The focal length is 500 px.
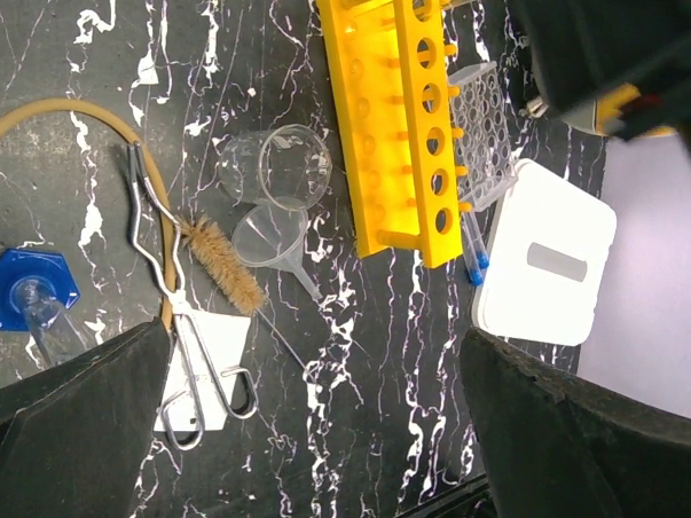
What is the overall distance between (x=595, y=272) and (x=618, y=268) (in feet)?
0.174

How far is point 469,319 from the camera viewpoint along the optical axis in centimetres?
60.0

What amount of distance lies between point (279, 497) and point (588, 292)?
21.46 inches

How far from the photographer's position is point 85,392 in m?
0.090

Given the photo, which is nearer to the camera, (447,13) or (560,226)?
(447,13)

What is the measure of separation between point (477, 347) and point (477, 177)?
0.438 metres

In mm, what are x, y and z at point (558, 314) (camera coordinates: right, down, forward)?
(298, 78, 710)

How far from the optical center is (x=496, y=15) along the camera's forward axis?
55.1 centimetres

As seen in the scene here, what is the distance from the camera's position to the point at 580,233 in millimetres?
711

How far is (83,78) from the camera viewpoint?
30.3 centimetres

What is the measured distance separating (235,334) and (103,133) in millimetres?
179

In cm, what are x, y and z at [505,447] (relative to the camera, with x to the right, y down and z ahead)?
(3.4, 4.0, 10.7)

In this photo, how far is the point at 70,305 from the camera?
0.313 m

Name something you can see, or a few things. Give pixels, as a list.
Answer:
- clear tube rack (483, 126)
- beaker (288, 165)

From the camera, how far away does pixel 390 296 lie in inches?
20.03

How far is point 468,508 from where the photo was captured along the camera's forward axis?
25.45 inches

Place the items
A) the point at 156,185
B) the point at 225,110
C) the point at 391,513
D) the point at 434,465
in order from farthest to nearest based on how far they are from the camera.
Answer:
the point at 434,465 → the point at 391,513 → the point at 225,110 → the point at 156,185

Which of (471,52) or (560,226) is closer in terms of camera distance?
(471,52)
